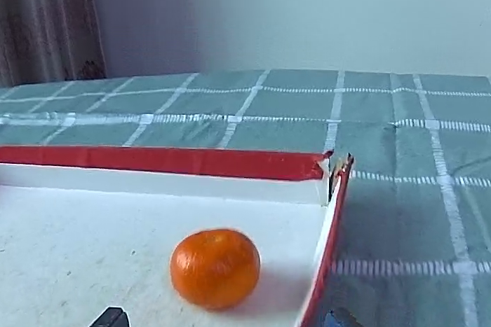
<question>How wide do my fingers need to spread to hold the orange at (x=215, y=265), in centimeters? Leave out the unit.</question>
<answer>4.4</answer>
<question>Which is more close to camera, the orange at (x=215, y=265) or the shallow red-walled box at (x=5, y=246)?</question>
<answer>orange</answer>
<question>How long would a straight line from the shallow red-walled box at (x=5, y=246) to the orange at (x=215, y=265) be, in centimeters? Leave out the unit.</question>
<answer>16.5</answer>
